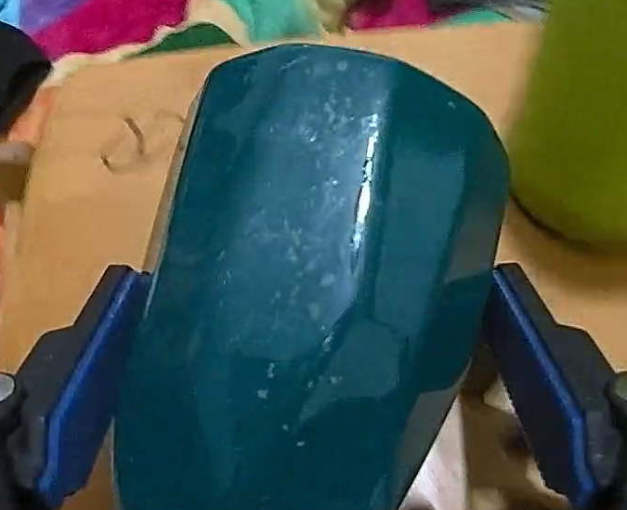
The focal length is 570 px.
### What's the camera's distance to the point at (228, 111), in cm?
The depth is 9.9 cm.

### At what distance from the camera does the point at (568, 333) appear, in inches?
About 3.6 in.

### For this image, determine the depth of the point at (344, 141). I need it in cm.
Somewhere near 9.3 cm.

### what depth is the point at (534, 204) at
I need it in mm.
I'd say 159 mm.

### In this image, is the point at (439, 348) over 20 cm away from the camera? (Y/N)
N.

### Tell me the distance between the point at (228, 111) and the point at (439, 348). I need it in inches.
The distance is about 2.2 in.

